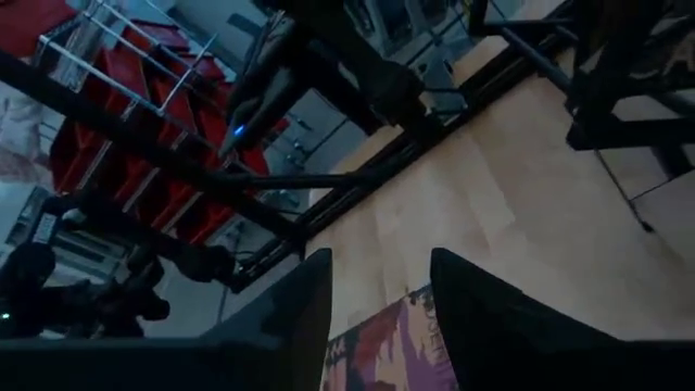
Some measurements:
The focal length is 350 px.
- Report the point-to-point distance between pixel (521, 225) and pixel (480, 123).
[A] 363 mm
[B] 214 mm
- B
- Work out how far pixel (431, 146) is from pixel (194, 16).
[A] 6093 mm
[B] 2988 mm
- B
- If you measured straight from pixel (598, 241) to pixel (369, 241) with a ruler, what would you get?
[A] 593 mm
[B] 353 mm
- B
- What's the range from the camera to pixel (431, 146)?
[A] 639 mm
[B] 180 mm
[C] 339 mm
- A
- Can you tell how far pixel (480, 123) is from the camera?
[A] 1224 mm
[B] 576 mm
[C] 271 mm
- B
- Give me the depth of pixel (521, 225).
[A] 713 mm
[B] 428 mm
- B
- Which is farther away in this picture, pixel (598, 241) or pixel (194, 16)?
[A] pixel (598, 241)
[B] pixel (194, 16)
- B
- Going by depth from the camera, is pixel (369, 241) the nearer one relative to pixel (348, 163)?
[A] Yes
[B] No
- A
